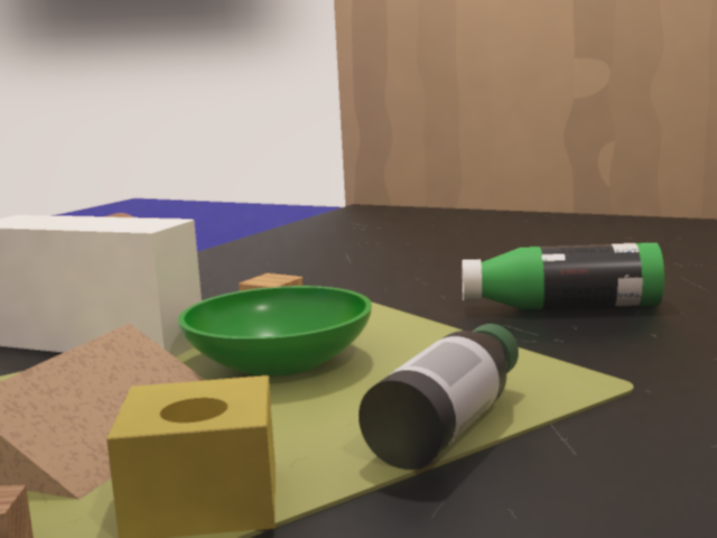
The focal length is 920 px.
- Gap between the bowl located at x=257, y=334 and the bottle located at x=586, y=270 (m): 0.10 m
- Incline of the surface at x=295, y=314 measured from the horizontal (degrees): 46 deg
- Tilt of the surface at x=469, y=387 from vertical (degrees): 23 deg
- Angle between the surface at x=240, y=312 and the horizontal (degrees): 55 deg
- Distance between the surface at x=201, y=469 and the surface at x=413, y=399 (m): 0.10 m
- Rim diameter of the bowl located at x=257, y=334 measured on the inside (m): 0.11 m
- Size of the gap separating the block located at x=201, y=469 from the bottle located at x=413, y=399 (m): 0.04 m
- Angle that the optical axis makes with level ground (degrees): 13 deg
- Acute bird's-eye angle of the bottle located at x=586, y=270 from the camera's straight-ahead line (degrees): 85 deg
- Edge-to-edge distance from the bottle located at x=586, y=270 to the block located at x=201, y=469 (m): 0.27 m
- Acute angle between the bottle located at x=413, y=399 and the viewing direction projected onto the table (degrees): 30 deg
